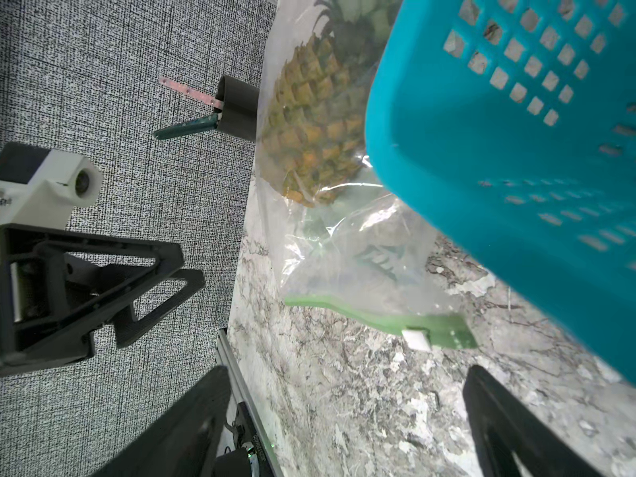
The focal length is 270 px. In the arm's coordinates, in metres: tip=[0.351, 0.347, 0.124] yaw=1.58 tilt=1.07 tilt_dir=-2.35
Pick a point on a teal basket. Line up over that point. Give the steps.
Teal basket: at (551, 128)
Where the gripper would land: (496, 347)
Error right in the image ≈ 0.051 m
Error up in the image ≈ 0.102 m
Image right, in the arm's axes = (cos(yaw), sin(yaw)) = (cos(1.58), sin(1.58)) = (-0.009, 1.000)
Image up, in the arm's axes = (-sin(yaw), cos(yaw)) = (-1.000, -0.009)
Move = error right × image right + error up × image up = 0.051 × (-0.009, 1.000) + 0.102 × (-1.000, -0.009) = (-0.102, 0.050) m
New position = tip + move = (0.351, 0.347) + (-0.102, 0.050) = (0.249, 0.397) m
Length of the move = √((-0.102)² + 0.050²) = 0.114 m
Lined up before the move (within 0.02 m)? 0.114 ≥ 0.02, so no
